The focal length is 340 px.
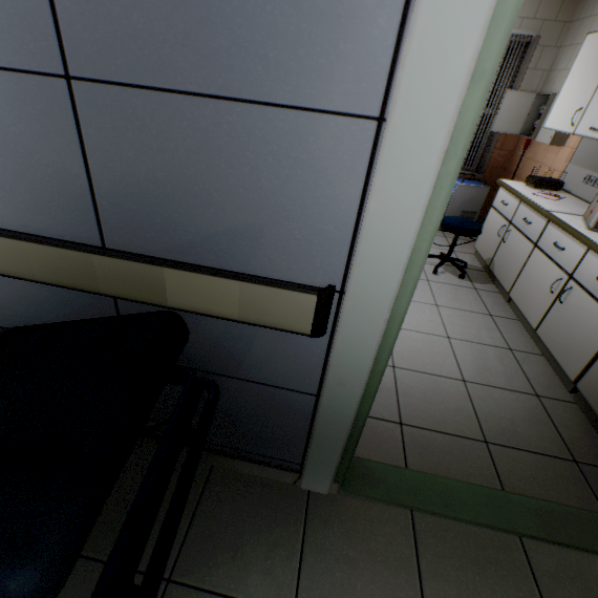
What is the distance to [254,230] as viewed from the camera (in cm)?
101

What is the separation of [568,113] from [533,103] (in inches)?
60.2

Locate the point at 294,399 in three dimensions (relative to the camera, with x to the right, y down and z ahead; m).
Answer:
(-0.02, 0.41, 1.37)

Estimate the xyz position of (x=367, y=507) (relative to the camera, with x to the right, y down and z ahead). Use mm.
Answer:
(327, 1004, 1633)

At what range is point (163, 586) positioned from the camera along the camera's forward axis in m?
1.27

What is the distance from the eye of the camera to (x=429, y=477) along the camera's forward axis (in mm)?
1776

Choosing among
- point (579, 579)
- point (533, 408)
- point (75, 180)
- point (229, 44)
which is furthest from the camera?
point (533, 408)

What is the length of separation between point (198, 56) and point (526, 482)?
7.87 ft

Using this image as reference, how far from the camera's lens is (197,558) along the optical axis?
4.46ft

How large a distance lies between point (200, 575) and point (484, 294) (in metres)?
3.47

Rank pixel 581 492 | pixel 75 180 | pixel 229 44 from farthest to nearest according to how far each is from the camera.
pixel 581 492 > pixel 75 180 > pixel 229 44

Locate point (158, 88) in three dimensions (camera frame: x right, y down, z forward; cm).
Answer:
(-36, -54, 84)

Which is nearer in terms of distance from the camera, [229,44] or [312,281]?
[229,44]

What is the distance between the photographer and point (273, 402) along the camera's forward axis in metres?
1.40

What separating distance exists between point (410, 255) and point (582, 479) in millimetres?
1932

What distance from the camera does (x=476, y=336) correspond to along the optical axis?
2.96m

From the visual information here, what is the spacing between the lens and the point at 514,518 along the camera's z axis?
166 cm

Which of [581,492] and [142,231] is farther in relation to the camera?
[581,492]

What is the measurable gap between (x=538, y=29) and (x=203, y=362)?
589cm

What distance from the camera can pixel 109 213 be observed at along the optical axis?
1.05 meters

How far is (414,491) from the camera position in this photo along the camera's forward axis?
5.59ft

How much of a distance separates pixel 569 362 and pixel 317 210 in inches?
100
